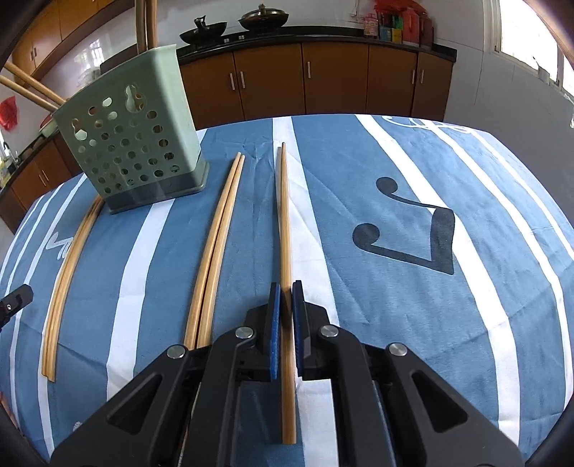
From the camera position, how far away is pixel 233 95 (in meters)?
1.087

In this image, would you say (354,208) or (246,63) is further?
(246,63)

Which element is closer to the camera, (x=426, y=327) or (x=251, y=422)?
(x=251, y=422)

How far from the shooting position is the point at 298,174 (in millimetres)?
210

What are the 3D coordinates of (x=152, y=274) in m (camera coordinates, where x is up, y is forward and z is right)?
(-0.032, 0.147, -0.104)

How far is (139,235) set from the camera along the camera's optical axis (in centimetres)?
17.5

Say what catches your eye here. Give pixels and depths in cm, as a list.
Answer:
- single long wooden chopstick (284, 215): 17.0 cm

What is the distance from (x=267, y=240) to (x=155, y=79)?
0.502 feet

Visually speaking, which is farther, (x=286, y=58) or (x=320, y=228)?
(x=286, y=58)

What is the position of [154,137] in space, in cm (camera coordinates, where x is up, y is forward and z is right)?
(8.2, 15.2, -11.3)

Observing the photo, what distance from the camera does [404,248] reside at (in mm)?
145

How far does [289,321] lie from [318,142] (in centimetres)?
21.1

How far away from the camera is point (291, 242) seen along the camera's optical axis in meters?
0.157

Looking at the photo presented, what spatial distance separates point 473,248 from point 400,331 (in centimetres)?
10.5

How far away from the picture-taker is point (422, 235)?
15.1 cm

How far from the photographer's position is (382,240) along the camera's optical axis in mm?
152

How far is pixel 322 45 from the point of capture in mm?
908

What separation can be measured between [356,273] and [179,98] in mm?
201
